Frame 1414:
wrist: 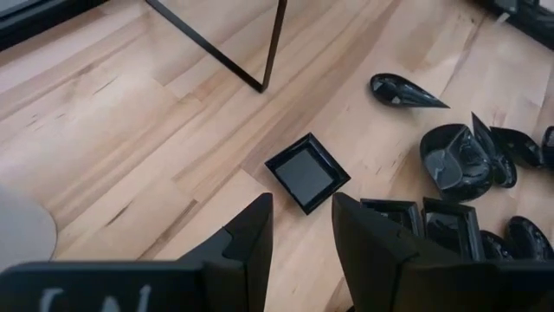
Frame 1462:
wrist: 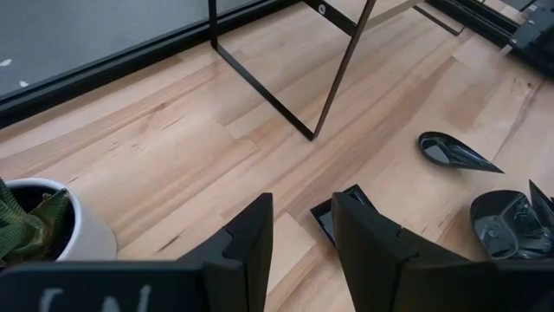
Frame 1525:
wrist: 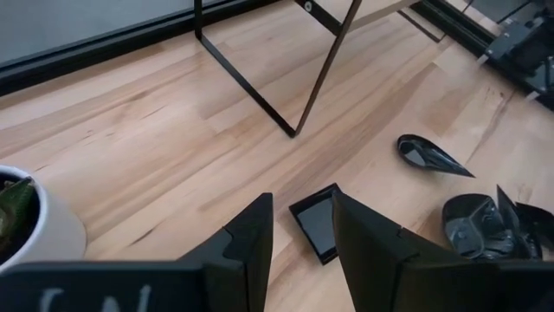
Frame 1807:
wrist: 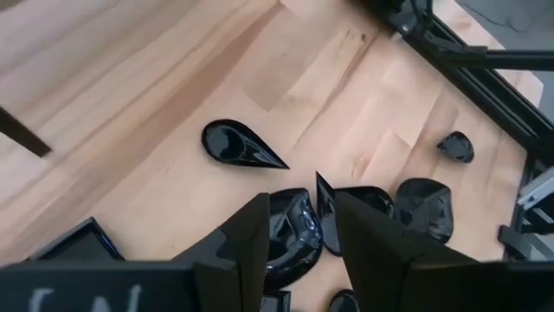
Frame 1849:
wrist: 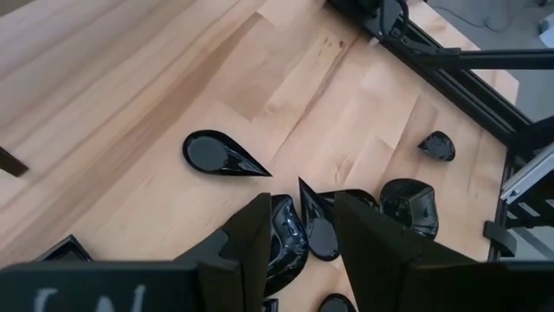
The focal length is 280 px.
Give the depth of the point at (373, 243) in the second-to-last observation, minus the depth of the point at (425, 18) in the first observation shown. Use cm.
-37.8 cm
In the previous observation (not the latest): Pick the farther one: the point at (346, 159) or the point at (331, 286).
The point at (346, 159)
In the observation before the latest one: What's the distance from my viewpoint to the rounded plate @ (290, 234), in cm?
About 27.7 cm
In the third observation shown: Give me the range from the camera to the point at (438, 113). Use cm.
About 42.3 cm
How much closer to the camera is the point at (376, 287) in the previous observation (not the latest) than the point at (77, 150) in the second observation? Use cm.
20.7 cm
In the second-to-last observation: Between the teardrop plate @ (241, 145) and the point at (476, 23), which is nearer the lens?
The teardrop plate @ (241, 145)
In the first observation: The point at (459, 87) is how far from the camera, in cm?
About 39.4 cm
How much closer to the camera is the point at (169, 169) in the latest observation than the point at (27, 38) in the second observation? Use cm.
4.6 cm
